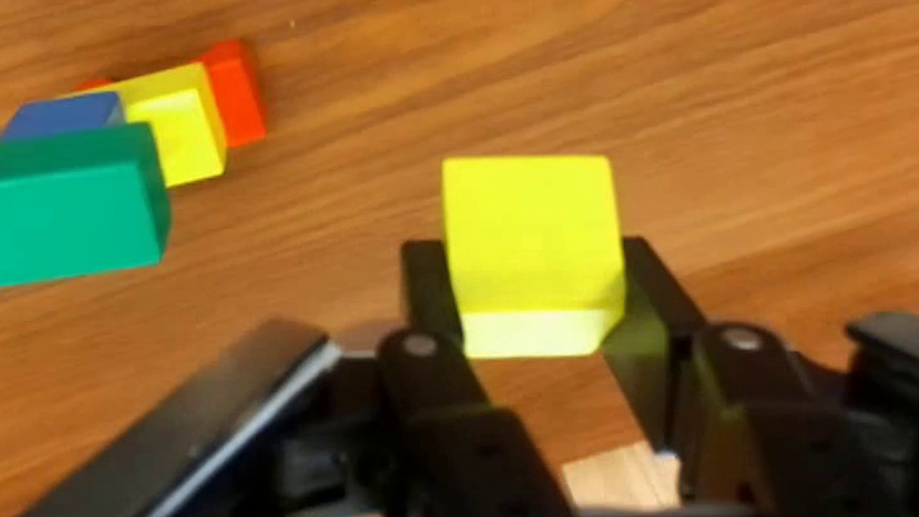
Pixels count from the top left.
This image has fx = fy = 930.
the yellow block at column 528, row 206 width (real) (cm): 2.9
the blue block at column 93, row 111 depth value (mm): 259
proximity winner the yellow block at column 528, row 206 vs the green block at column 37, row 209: yellow block
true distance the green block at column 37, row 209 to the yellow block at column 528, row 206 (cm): 12.5
